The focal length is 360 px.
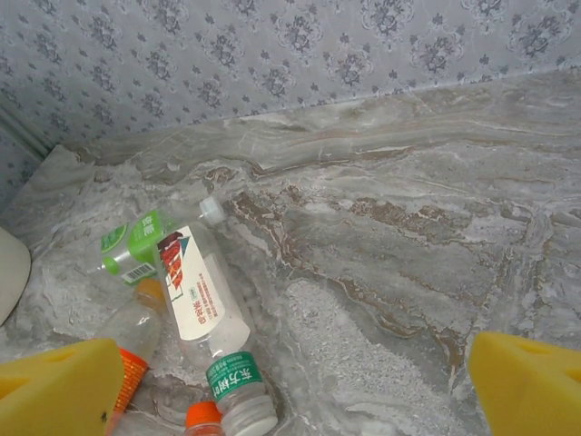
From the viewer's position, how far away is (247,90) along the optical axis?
22.15 inches

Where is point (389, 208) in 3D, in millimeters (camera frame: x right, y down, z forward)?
(105, -11, 381)

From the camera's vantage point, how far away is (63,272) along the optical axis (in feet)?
1.557

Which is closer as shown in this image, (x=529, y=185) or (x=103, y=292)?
(x=529, y=185)

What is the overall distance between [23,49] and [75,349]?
2.273 ft

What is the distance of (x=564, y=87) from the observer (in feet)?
1.349

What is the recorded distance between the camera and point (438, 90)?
47.4cm

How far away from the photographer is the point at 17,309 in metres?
0.458

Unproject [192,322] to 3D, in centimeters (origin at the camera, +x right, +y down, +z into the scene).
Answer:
(-8.2, 8.7, 29.4)

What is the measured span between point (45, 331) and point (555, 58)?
71.3cm

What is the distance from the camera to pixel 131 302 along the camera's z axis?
353mm

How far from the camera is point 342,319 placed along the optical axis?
1.060ft

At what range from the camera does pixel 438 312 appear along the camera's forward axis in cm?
30.1

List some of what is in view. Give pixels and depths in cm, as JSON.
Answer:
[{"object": "white-and-red bottle", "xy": [195, 291], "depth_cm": 30.9}, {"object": "small green-labelled bottle", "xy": [237, 386], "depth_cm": 26.6}]

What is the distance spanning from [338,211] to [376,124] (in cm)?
14.8

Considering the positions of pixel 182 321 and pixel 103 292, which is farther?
pixel 103 292

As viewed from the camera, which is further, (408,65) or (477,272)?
(408,65)

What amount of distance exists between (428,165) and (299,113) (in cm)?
22.1
